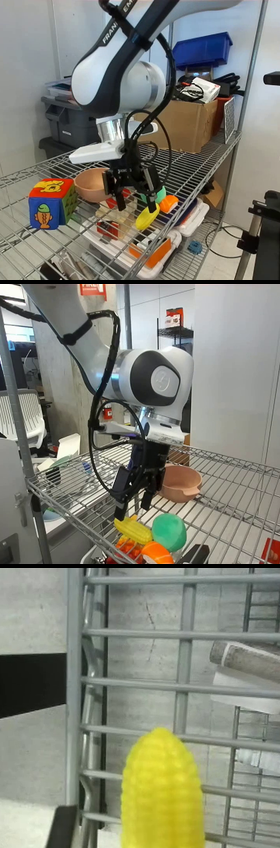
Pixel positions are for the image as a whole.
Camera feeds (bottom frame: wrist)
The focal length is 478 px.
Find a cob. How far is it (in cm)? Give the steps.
Pixel: (162, 825)
Edge pixels: (121, 830), (204, 830)
Size in pixels = 204 - 121 = 83 px
Physical size ≈ 3.1 cm
Depth = focal length * physical size / size in pixels = 478 * 3.1 / 83 = 17.9 cm
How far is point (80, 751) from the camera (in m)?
0.211
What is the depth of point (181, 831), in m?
0.176
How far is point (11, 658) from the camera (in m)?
0.601
